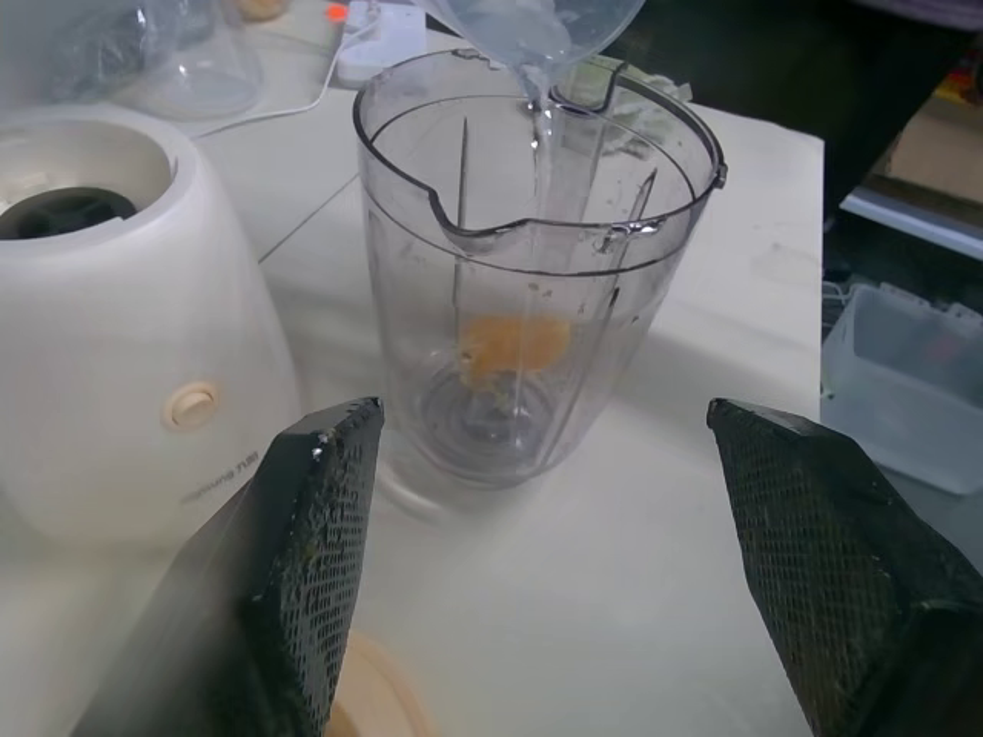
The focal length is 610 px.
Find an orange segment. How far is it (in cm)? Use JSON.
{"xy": [496, 344], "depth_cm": 21.4}
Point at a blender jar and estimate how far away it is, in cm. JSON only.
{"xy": [524, 275], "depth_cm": 18.3}
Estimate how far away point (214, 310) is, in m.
0.237
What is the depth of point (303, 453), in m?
0.072
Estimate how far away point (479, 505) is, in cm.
30.1
